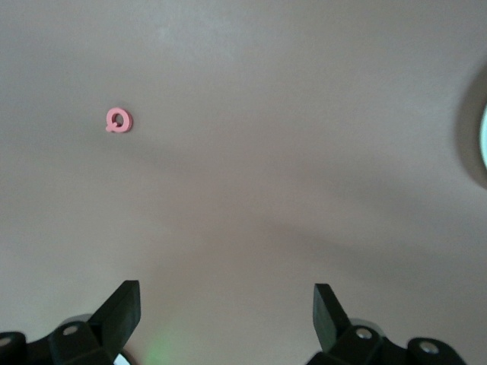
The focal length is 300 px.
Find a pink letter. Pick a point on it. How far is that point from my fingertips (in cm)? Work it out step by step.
Where the fingertips would meet: at (227, 297), depth ≈ 16.4 cm
Pink letter: at (119, 120), depth ≈ 39.7 cm
Forward = object depth - fingertip depth = 39.7 - 16.4 = 23.3 cm
Right of the fingertips ≈ -16.1 cm
Down from the fingertips ≈ -15.0 cm
Total distance = √(forward² + right² + down²) = √(23.3² + (-16.1)² + (-15.0)²) = 32.0 cm
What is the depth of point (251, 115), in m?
0.374
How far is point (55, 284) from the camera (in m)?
0.496
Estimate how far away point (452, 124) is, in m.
0.347
